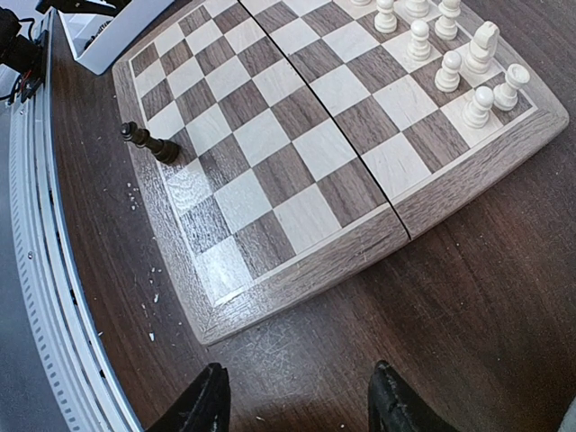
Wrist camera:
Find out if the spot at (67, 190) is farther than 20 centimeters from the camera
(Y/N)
Y

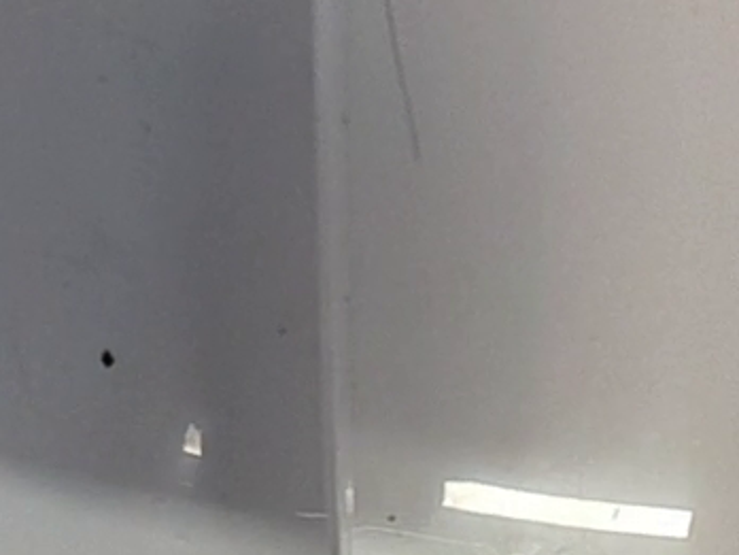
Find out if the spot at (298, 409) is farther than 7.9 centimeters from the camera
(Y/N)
Y

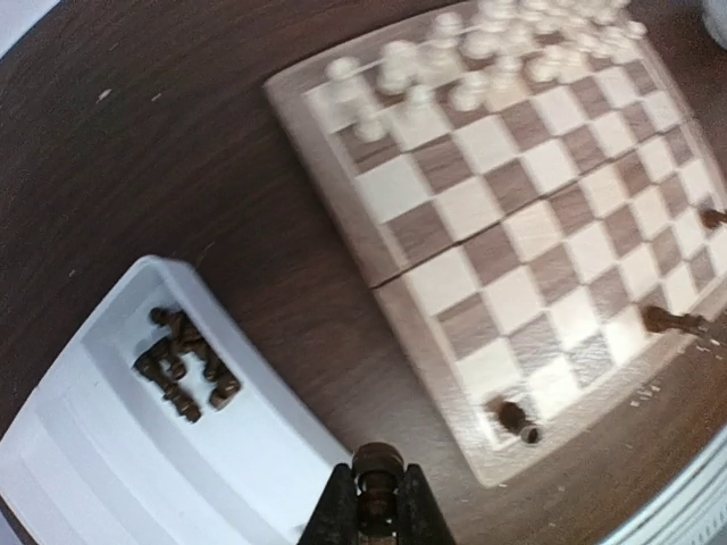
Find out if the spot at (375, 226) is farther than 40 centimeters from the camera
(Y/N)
N

